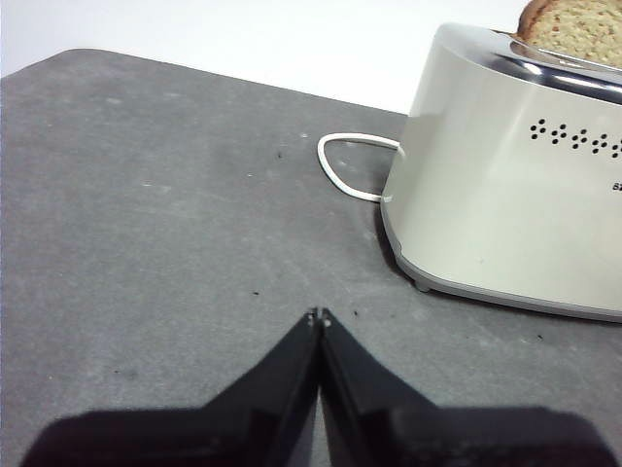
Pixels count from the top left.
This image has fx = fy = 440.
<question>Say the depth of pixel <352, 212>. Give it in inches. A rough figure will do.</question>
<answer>~17 in</answer>
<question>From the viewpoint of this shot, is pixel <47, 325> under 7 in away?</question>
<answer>No</answer>
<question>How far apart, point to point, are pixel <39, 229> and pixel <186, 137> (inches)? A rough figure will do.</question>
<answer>~8 in</answer>
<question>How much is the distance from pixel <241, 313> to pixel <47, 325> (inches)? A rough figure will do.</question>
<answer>~4 in</answer>
